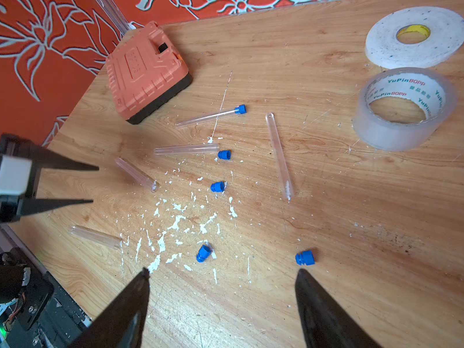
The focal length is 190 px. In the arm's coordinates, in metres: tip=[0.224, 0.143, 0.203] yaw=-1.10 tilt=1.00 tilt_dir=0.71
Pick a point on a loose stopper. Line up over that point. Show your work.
Loose stopper: at (305, 258)
Spot straight below the gripper: (275, 282)
Gap right in the image ≈ 0.040 m
Gap up in the image ≈ 0.024 m
Image right, in the arm's axes = (cos(yaw), sin(yaw)) = (cos(-1.10), sin(-1.10)) = (0.454, -0.891)
Image up, in the arm's axes = (-sin(yaw), cos(yaw)) = (0.891, 0.454)
Move = gap right × image right + gap up × image up = 0.040 × (0.454, -0.891) + 0.024 × (0.891, 0.454) = (0.040, -0.025) m
Target = tip + move = (0.224, 0.143) + (0.040, -0.025) = (0.264, 0.118) m
Length of the move = √(0.040² + (-0.025)²) = 0.047 m
Lined up already (within 0.02 m)? 0.047 ≥ 0.02, so no
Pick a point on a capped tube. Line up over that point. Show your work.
Capped tube: at (210, 116)
Spot straight below the gripper: (275, 282)
Gap right in the image ≈ -0.102 m
Gap up in the image ≈ 0.290 m
Image right, in the arm's axes = (cos(yaw), sin(yaw)) = (cos(-1.10), sin(-1.10)) = (0.454, -0.891)
Image up, in the arm's axes = (-sin(yaw), cos(yaw)) = (0.891, 0.454)
Move = gap right × image right + gap up × image up = -0.102 × (0.454, -0.891) + 0.290 × (0.891, 0.454) = (0.212, 0.223) m
Target = tip + move = (0.224, 0.143) + (0.212, 0.223) = (0.436, 0.366) m
Length of the move = √(0.212² + 0.223²) = 0.308 m
Lined up already (within 0.02 m)? 0.308 ≥ 0.02, so no
